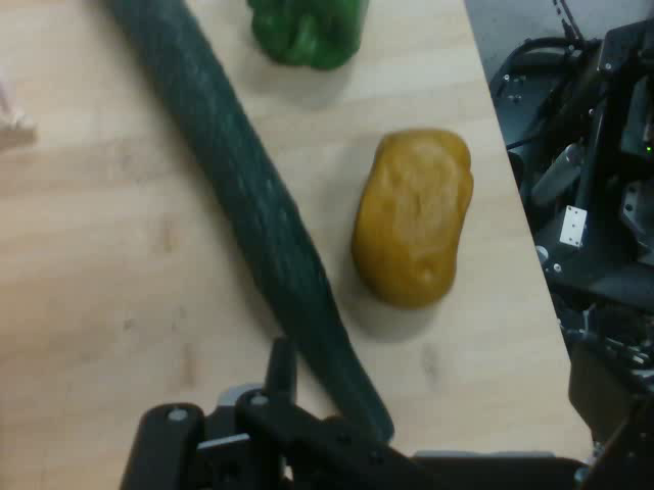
**Question:** Camera-to-cucumber at column 249, row 214 range (centimetres)?
**Answer:** 30.5 centimeters

**Question:** how far between pixel column 269, row 315 and the cucumber at column 249, row 214
Answer in centimetres.
**Answer:** 5.8 centimeters

**Question:** What distance separates pixel column 135, row 109 from the camera (centimetres)?
**Answer:** 35.5 centimeters

**Question:** How far from the camera would you say pixel column 434, row 341 is (centimetres)?
**Answer:** 32.6 centimeters

**Question:** Report the depth value at pixel column 269, row 315. Answer in centimetres.
**Answer:** 32.7 centimeters

**Question:** Has pixel column 555, row 374 got more than 50 centimeters of space between it and the camera? Yes or no?
**Answer:** No

